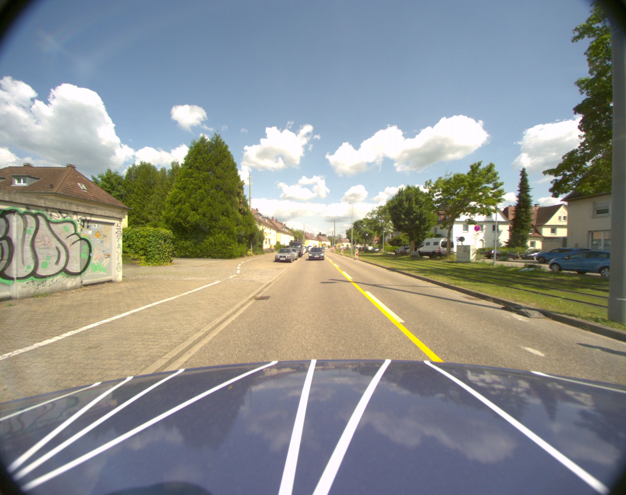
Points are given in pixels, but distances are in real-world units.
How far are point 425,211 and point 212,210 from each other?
26.8m

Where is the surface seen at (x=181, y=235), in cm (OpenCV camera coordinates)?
(-1343, -143, 2233)

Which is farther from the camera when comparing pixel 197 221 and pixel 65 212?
pixel 197 221

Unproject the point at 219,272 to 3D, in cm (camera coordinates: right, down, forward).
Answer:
(-592, 138, 1370)

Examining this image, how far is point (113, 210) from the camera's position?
28.4m

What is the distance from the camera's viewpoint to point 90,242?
24.0 ft

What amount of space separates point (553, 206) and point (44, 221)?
72608 mm

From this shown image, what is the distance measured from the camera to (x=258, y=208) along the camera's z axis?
188 ft

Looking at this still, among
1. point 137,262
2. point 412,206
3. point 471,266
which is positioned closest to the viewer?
point 137,262

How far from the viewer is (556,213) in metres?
46.1

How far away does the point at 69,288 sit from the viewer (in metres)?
6.65

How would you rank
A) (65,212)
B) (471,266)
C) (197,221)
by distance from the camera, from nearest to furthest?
1. (65,212)
2. (471,266)
3. (197,221)

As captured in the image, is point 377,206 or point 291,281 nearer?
point 291,281

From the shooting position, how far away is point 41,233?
594 cm

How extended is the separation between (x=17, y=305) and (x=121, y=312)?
9.03 feet

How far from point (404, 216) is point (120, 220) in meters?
30.9

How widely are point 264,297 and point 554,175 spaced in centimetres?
1711

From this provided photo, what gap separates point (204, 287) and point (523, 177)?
52.0m

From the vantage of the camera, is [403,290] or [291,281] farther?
[291,281]

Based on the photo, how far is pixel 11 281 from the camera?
17.6 feet

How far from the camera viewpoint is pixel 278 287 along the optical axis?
31.5ft

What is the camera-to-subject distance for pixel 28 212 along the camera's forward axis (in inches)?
223

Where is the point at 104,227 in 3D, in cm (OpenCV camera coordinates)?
(-744, -81, 778)
